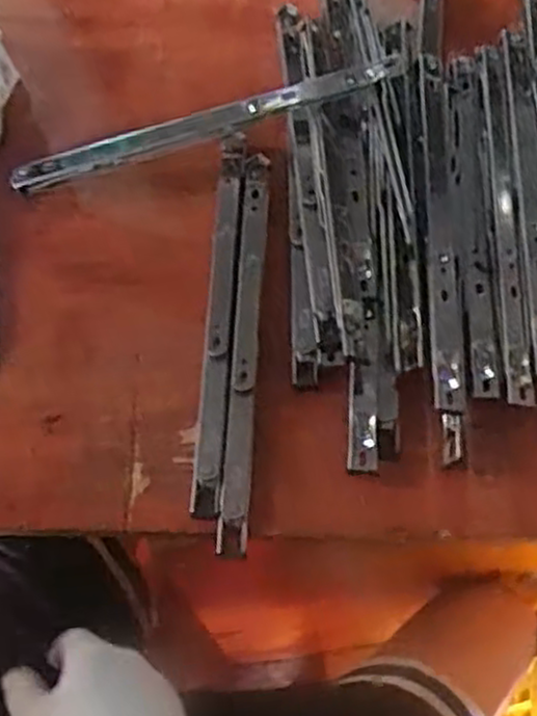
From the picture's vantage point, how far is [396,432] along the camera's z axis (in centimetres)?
51.6

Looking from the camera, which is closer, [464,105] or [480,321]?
[480,321]

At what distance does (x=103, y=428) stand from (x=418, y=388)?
0.700ft

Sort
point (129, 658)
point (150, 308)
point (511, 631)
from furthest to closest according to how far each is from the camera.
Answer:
point (511, 631)
point (150, 308)
point (129, 658)

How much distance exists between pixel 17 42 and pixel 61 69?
0.059m

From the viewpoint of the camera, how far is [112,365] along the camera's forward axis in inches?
22.14

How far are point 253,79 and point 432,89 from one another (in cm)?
17.5

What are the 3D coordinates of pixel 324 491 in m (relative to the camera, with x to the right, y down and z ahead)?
(0.036, 0.086, 0.494)

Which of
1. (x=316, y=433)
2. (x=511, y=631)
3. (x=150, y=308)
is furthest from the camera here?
(x=511, y=631)

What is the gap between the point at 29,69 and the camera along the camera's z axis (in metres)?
0.716

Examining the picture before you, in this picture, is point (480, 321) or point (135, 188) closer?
point (480, 321)

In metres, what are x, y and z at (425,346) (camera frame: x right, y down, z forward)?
(0.105, -0.007, 0.520)

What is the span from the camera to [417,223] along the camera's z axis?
547 millimetres

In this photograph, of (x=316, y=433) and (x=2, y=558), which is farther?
(x=2, y=558)

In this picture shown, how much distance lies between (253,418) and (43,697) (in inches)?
8.47

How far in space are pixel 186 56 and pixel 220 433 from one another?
363mm

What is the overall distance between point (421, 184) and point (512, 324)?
0.409 ft

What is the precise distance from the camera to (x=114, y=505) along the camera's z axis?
19.73 inches

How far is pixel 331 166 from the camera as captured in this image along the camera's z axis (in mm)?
593

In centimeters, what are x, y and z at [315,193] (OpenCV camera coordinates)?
(3.4, -11.7, 57.9)

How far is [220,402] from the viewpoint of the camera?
530 millimetres

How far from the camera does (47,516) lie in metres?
0.495

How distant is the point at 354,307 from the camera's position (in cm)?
51.5
